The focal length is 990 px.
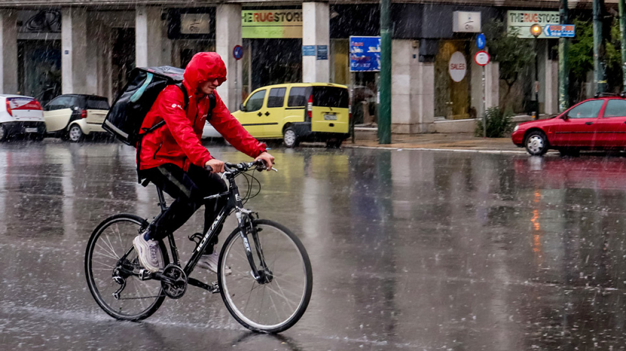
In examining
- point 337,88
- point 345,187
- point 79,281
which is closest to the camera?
point 79,281

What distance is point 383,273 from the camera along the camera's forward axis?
782cm

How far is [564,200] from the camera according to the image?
1283cm

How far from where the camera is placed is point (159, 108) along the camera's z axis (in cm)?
583

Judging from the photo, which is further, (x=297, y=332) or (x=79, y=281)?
(x=79, y=281)

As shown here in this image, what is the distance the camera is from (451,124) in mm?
32750

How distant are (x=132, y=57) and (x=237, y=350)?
34832mm

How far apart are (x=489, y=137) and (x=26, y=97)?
1375 cm

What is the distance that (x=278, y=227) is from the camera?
5531mm

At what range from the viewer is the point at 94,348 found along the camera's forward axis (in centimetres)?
550

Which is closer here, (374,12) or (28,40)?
(374,12)

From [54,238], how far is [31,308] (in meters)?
3.27

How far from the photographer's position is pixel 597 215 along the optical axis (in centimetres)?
1123

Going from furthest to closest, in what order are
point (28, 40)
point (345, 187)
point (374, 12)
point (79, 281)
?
point (28, 40) > point (374, 12) > point (345, 187) > point (79, 281)

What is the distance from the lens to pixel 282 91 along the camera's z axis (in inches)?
1044

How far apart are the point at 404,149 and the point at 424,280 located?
17.7 m

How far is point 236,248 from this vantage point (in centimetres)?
573

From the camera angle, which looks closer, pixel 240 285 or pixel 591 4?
pixel 240 285

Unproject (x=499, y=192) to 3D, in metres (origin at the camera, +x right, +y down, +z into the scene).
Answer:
(2.60, 0.24, 13.87)

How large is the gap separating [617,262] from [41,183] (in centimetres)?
993

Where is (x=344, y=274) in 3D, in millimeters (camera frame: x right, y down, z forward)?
(245, 773, 7770)

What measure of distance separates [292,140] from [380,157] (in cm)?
474

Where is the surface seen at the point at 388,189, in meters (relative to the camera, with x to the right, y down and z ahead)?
(1.11, 0.20, 14.52)
